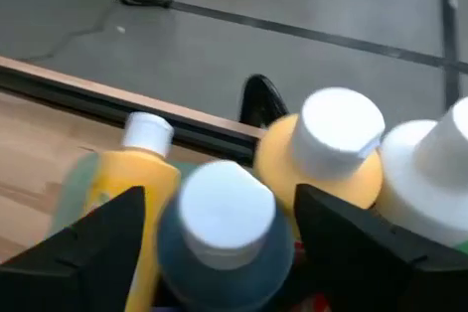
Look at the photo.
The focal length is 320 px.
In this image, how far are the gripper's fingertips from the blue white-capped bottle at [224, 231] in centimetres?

2.2 cm.

